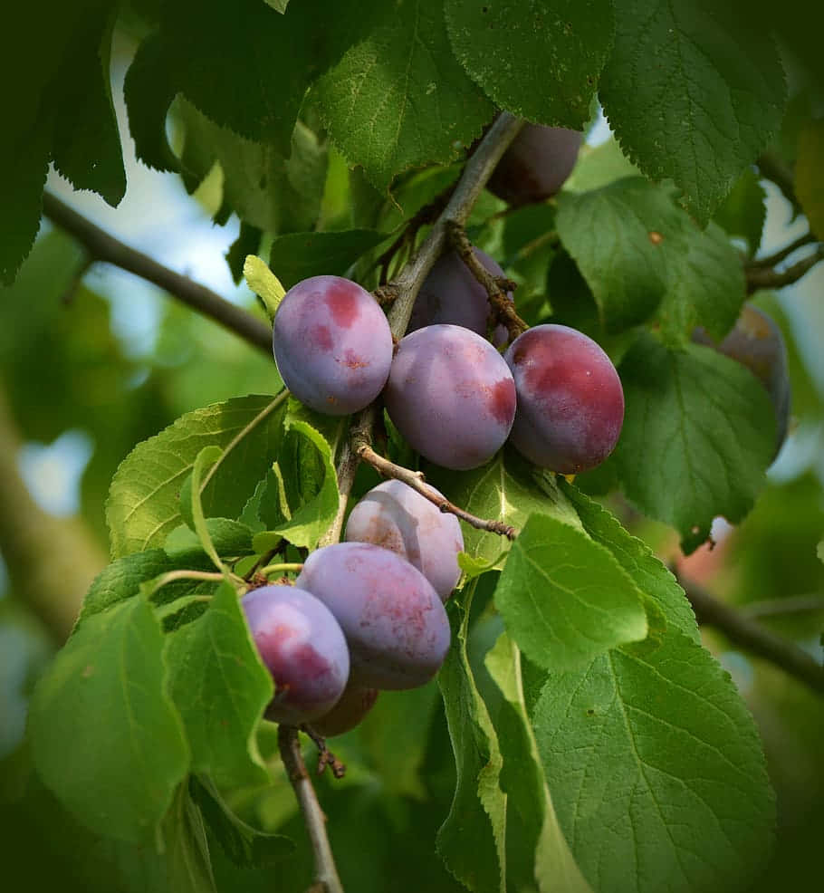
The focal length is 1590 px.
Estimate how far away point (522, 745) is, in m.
0.41
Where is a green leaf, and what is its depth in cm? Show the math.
Position in the image: (111, 725)
Edges: (106, 611), (115, 836)
Size in the image = sqrt((115 - 106)**2 + (836 - 611)**2) = 225 px
Actual size ~ 5.4 cm
Distance = focal length * actual size / size in the image = 1590 * 5.4 / 225 = 38.2 cm
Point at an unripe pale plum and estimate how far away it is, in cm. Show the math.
Position in the image: (380, 613)
Edges: (328, 546), (431, 676)
Size in the image = sqrt((431 - 328)**2 + (676 - 546)**2) = 166 px
Actual size ~ 4.3 cm
Distance = focal length * actual size / size in the image = 1590 * 4.3 / 166 = 41.2 cm
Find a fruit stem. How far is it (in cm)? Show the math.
Position in the image: (427, 490)
Edges: (355, 446), (512, 539)
Size in the image = sqrt((512 - 355)**2 + (539 - 446)**2) = 182 px
Actual size ~ 5.0 cm
Distance = focal length * actual size / size in the image = 1590 * 5.0 / 182 = 43.7 cm
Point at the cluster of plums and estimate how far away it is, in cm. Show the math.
Position in the image: (446, 424)
Edges: (270, 718), (578, 134)
Size in the image = sqrt((578 - 270)**2 + (718 - 134)**2) = 660 px
Actual size ~ 19.1 cm
Distance = focal length * actual size / size in the image = 1590 * 19.1 / 660 = 46.0 cm
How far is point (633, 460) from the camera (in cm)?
65.9
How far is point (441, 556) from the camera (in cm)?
44.3
